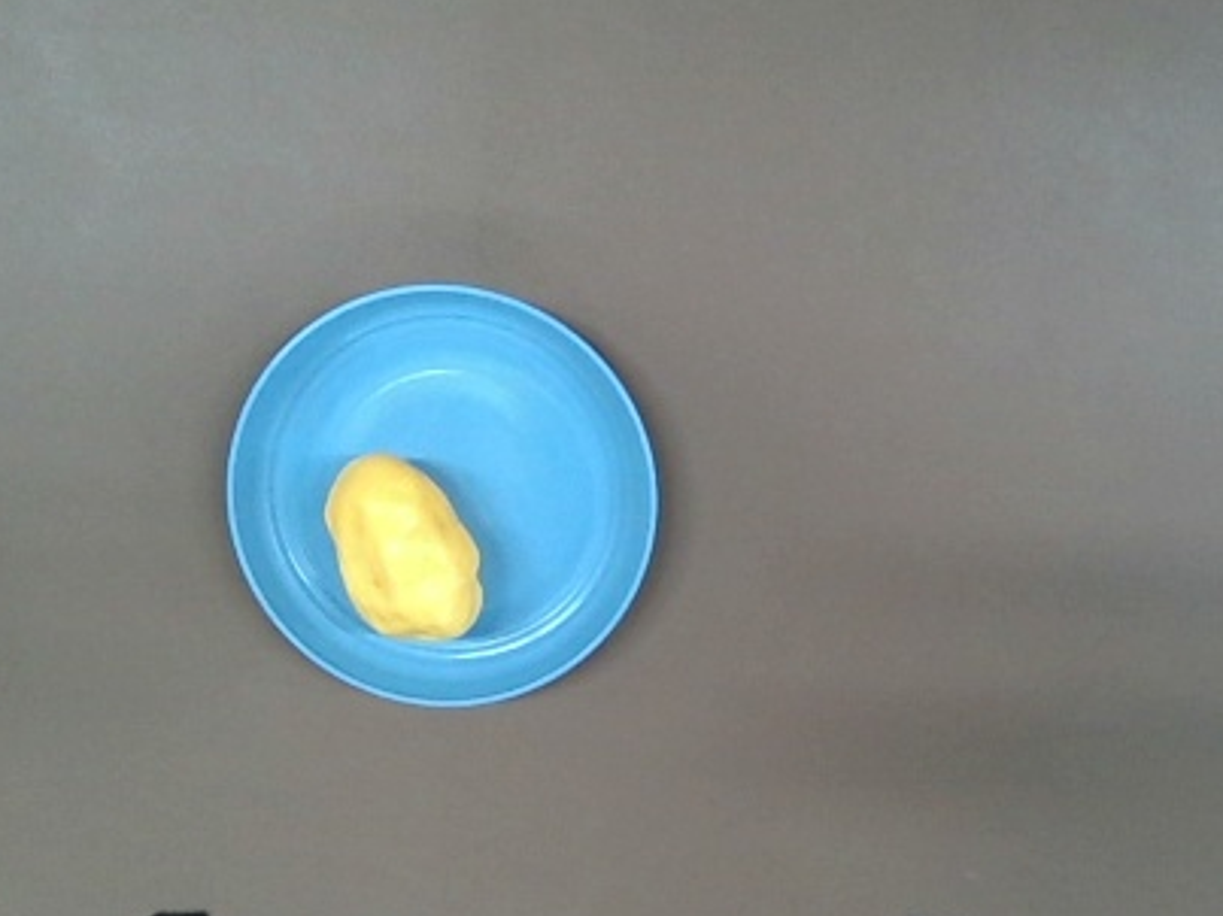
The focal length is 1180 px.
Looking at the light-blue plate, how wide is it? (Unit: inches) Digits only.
7.8
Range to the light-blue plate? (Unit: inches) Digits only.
21.7
